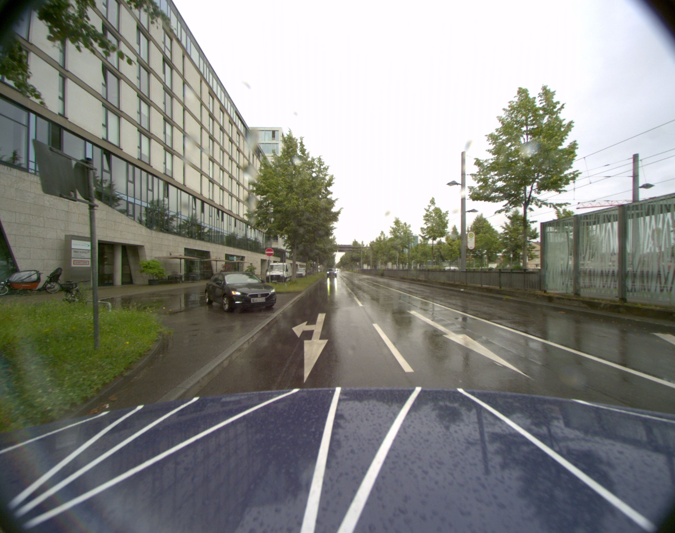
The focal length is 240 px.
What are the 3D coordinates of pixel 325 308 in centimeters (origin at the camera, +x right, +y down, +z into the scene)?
(-54, 158, 961)

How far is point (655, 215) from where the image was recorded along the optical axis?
5.80 metres

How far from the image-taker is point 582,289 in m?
7.48

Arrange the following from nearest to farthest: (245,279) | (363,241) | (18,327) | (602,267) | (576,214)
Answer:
1. (18,327)
2. (602,267)
3. (245,279)
4. (576,214)
5. (363,241)

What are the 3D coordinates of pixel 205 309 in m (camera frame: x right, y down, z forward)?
(-5.57, 1.67, 9.94)

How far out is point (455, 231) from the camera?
59747 millimetres

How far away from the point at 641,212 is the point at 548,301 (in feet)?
11.3

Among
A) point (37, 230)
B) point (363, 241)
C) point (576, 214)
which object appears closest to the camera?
point (37, 230)

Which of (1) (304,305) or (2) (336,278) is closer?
(1) (304,305)

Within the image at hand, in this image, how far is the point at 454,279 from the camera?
50.8ft

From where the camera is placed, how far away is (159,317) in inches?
206

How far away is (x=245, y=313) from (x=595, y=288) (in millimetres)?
11387

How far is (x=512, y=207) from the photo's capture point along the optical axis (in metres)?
10.6

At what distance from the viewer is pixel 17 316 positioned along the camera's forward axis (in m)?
5.45

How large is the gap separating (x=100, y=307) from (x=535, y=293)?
1457 centimetres

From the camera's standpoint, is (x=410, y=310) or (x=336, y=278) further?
(x=336, y=278)

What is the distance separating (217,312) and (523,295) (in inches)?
483

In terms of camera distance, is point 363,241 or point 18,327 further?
point 363,241

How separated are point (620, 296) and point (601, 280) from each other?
758 mm

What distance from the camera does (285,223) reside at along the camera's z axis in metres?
19.8

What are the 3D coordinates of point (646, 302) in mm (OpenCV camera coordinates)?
(7724, 832, 5946)

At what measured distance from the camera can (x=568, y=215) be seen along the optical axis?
1960 cm

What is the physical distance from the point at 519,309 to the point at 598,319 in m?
2.60
